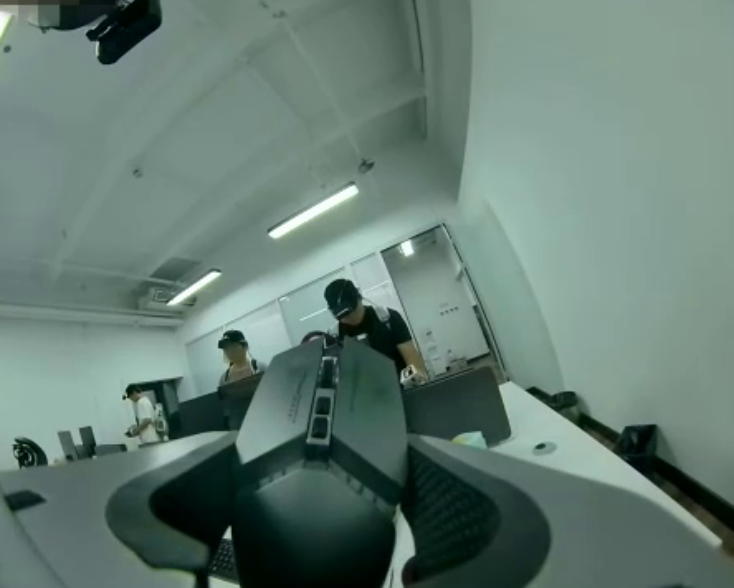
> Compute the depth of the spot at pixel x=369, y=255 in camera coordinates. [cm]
From where the picture was taken, the spot at pixel x=369, y=255 is about 329.2 centimeters away.
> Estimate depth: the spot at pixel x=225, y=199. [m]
The spot at pixel x=225, y=199 has a depth from the camera of 2.682 meters.
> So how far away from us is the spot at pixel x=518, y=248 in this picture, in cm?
In this image, the depth of the spot at pixel x=518, y=248 is roughly 198.5 centimeters.
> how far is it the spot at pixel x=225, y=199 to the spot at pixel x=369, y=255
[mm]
The spot at pixel x=225, y=199 and the spot at pixel x=369, y=255 sit about 1962 millimeters from each other.
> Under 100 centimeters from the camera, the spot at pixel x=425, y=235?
no
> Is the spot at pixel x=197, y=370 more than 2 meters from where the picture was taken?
yes
